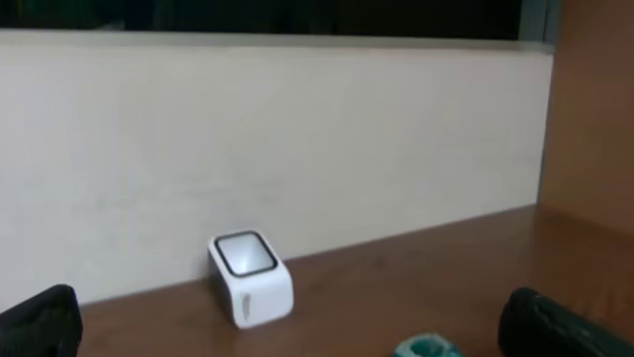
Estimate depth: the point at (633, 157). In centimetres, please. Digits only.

91.2

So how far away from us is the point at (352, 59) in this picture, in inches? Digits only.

29.7

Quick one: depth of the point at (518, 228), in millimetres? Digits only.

968

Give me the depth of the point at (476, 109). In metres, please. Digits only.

0.940

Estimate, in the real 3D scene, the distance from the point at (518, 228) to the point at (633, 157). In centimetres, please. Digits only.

25.5

